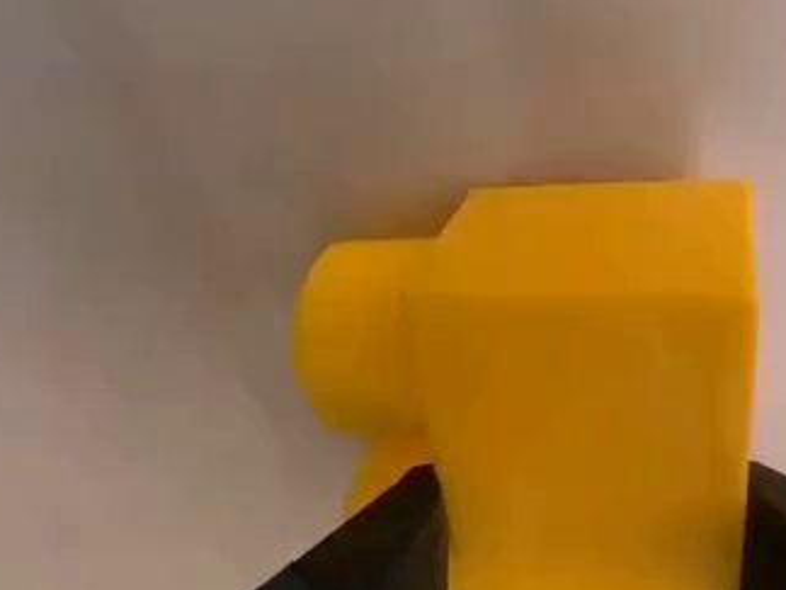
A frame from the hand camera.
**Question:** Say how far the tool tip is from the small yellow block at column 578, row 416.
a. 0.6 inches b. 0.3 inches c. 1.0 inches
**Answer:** c. 1.0 inches

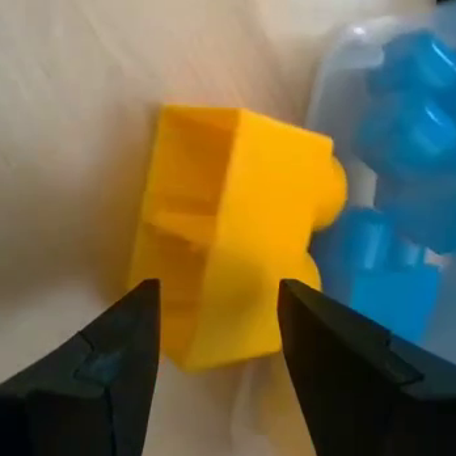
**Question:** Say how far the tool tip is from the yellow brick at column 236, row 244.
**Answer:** 0.6 inches

